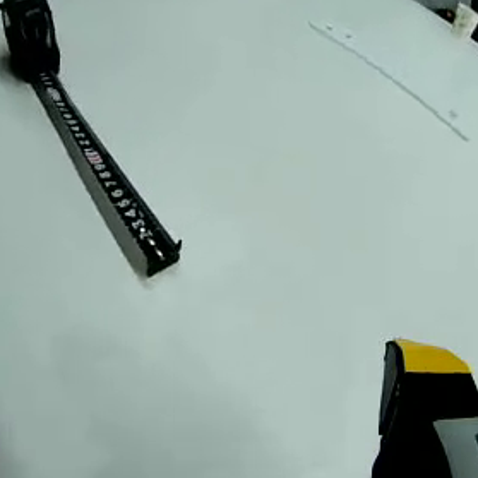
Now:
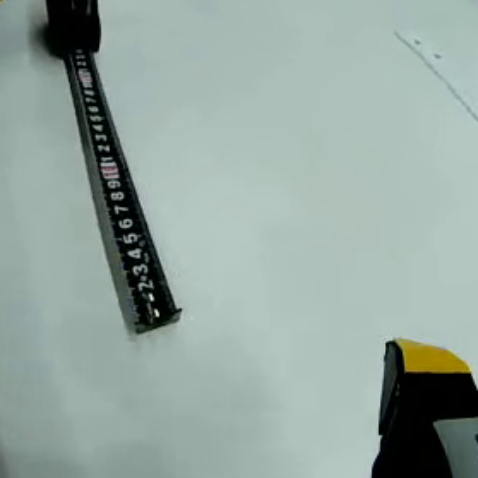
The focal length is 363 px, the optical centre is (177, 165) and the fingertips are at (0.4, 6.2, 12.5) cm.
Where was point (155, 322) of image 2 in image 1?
[162, 268]
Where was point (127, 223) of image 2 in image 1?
[121, 199]
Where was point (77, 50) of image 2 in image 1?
[41, 74]
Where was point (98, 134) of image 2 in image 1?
[77, 133]
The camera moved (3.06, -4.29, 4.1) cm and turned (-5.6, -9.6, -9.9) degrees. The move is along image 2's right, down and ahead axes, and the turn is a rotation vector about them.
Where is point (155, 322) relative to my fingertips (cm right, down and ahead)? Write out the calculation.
Same point in image 1: (162, 268)
Lens distortion: too large to triangulate
Estimated depth ≈ 17.6 cm
Right of the camera ≈ -1.2 cm
Down from the camera ≈ 8.2 cm
Offset = (right, down, depth) − fingertips = (-1.2, 8.2, 17.6) − (0.4, 6.2, 12.5) = (-1.6, 2.0, 5.1) cm
Is that point where the fingertips would close? no
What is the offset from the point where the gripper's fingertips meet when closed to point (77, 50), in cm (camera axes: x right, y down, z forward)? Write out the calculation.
Same point in image 1: (41, 74)
Lens distortion: too large to triangulate
Estimated depth ≈ 30.8 cm
Right of the camera ≈ -9.0 cm
Down from the camera ≈ -10.4 cm
Offset = (right, down, depth) − fingertips = (-9.0, -10.4, 30.8) − (0.4, 6.2, 12.5) = (-9.4, -16.6, 18.3) cm
Is that point where the fingertips would close? no
